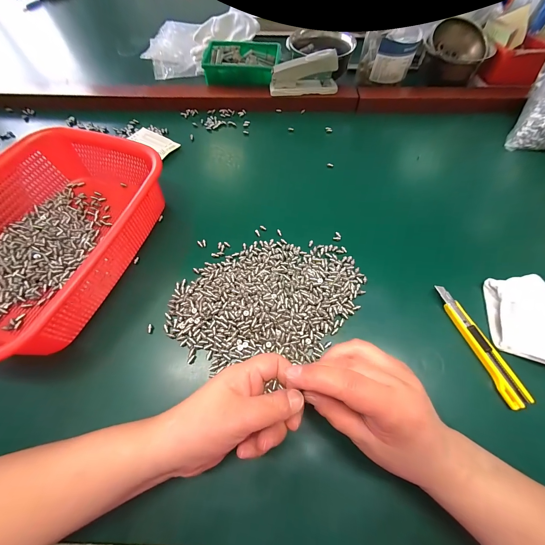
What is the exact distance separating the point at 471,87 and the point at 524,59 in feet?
0.25

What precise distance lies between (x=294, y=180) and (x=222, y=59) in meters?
0.27

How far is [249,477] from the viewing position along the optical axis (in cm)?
22.2

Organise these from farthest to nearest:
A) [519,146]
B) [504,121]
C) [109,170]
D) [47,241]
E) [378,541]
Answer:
1. [504,121]
2. [519,146]
3. [109,170]
4. [47,241]
5. [378,541]

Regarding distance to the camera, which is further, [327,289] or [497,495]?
[327,289]

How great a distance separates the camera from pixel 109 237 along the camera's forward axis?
0.25 metres

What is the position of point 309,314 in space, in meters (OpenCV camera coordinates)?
(0.041, 0.047, 0.269)

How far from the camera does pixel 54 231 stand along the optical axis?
0.32m

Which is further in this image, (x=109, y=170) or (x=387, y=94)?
(x=387, y=94)

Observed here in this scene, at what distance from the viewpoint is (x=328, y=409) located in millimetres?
185

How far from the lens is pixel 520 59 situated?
43.1cm

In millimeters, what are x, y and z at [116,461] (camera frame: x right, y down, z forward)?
(-105, 127, 161)

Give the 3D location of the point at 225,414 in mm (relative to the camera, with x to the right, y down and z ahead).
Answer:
(-33, 100, 169)

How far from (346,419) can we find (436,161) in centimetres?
56.3

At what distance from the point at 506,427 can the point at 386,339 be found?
19.5 cm

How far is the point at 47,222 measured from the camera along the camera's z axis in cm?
32.7

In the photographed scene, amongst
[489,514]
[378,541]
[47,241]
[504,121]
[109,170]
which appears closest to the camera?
[489,514]

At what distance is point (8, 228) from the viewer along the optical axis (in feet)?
1.03

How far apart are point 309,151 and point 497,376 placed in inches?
19.03

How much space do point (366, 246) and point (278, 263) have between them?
0.30 m

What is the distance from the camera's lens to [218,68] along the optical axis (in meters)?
0.46

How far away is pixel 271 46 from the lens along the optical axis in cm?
48.9

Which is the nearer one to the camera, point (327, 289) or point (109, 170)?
point (327, 289)
